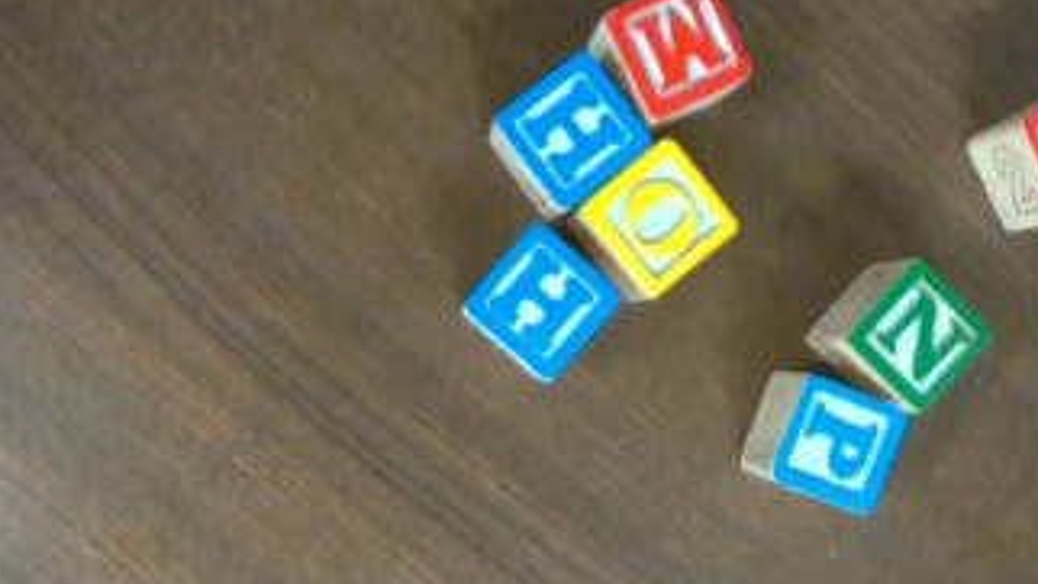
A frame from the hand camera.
Operator: Looking at the blue-topped block at (568, 137), how wide is it?
Robot: about 34 mm
Operator: Quick check: the blue block at (549, 301) wider than 13 mm?
Robot: yes
Operator: Distance of the blue block at (549, 301) relative to the blue-topped block at (568, 137)?
Robot: about 42 mm
